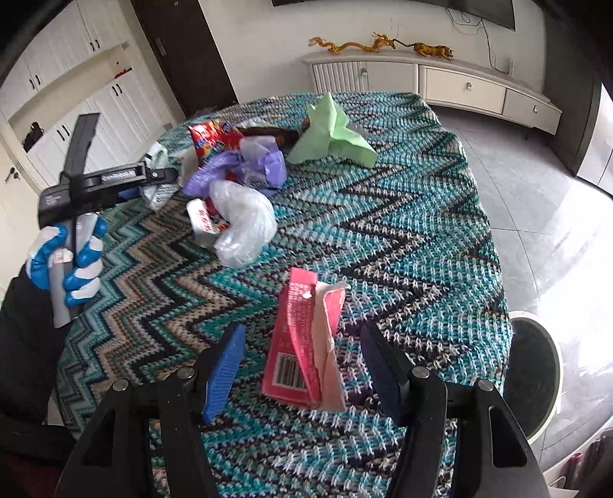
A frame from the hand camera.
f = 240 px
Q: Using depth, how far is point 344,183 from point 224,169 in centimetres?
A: about 10.6 cm
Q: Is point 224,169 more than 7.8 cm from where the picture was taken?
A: yes
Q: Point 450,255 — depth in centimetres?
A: about 13.7 cm
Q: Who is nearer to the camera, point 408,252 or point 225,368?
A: point 225,368
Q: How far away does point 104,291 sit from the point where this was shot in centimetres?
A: about 20.2 cm
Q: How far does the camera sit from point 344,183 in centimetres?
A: about 19.6 cm
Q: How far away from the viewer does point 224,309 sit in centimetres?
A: about 15.7 cm
